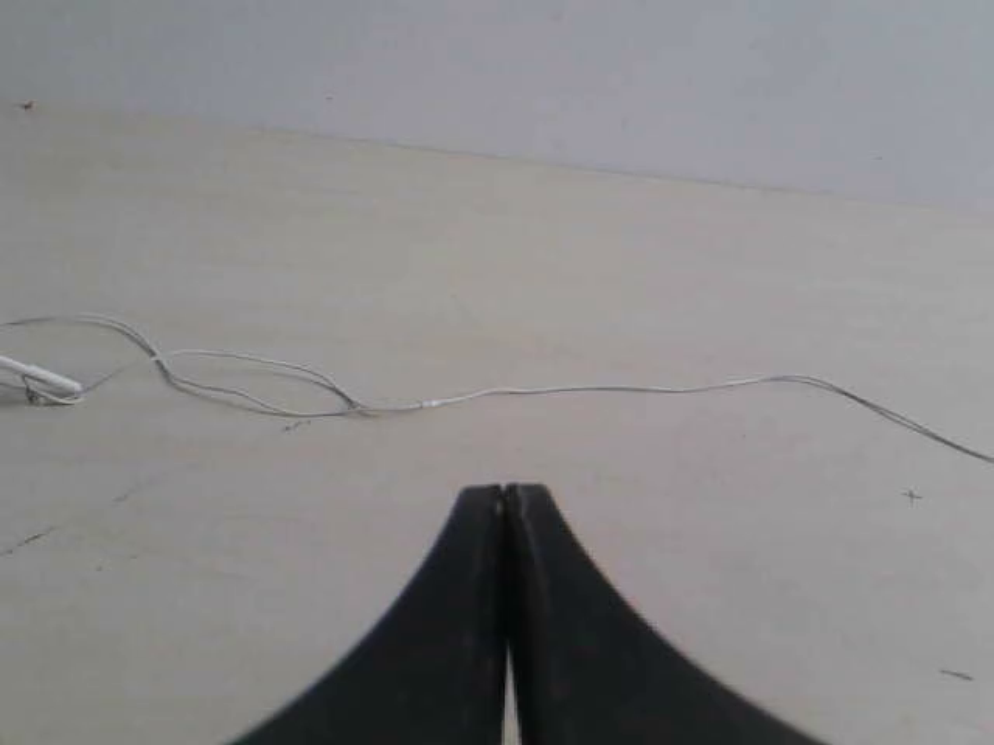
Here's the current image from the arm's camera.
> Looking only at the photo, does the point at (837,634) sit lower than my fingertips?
yes
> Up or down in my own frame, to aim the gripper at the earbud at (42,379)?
down
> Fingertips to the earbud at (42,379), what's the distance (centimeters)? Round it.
34 cm
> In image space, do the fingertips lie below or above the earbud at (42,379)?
below
